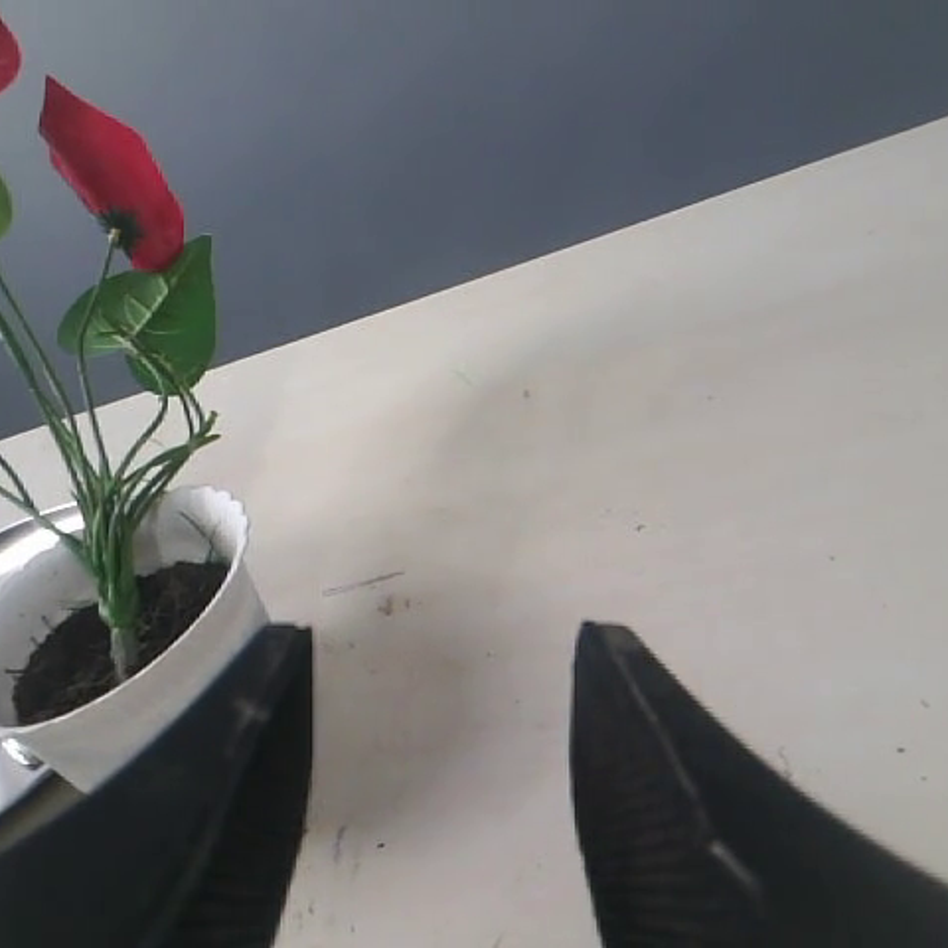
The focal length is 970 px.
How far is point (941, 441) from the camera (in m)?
0.382
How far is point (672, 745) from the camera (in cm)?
8.8
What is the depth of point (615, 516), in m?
0.422
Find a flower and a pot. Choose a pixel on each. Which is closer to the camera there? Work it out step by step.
Flower: at (103, 158), depth ≈ 48.7 cm
Pot: at (196, 524), depth ≈ 40.2 cm
Comparison: 40.2 < 48.7
Answer: pot
